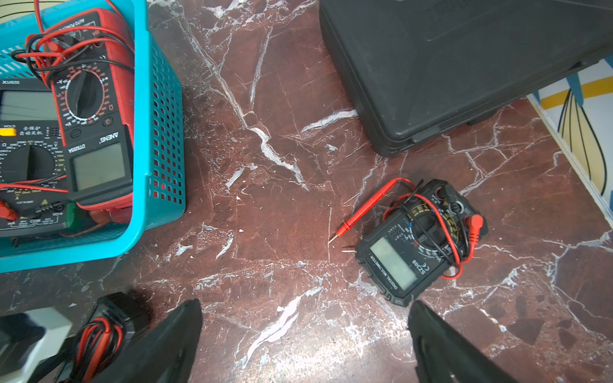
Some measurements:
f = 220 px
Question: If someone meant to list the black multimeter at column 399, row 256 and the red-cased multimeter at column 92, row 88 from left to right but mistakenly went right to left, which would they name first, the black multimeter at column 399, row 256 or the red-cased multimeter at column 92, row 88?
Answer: the black multimeter

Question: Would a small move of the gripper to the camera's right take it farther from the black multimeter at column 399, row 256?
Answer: no

